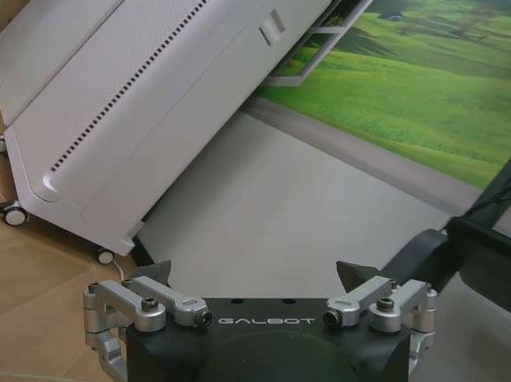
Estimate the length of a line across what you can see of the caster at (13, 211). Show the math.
True size ~ 6.0 cm
Edge pixels: (9, 202), (19, 225)
Size in pixels = sqrt((19 - 9)**2 + (225 - 202)**2) = 25 px
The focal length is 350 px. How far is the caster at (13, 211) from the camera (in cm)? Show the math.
Distance from the camera = focal length * true size / size in pixels = 350 * 6.0 / 25 = 84.0 cm
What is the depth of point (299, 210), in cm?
100.5
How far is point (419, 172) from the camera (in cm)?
86.7
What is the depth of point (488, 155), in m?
0.80
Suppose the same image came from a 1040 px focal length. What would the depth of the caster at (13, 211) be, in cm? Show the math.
Distance from the camera = focal length * true size / size in pixels = 1040 * 6.0 / 25 = 249.6 cm
